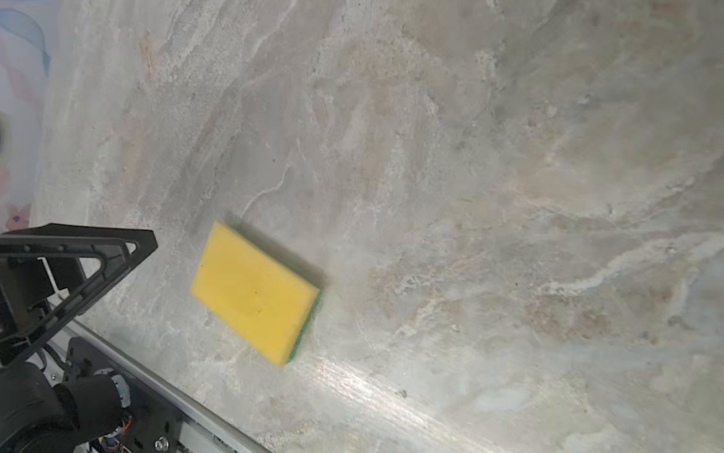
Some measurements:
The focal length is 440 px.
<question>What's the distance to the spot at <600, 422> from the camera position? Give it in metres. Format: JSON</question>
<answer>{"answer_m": 0.275}</answer>
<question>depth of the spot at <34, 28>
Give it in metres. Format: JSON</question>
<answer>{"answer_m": 0.557}</answer>
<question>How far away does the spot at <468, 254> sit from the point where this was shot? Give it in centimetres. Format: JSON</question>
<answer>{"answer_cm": 31.0}</answer>
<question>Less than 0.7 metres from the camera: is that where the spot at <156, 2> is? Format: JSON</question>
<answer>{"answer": true}</answer>
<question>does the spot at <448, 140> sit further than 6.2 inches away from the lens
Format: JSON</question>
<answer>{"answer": true}</answer>
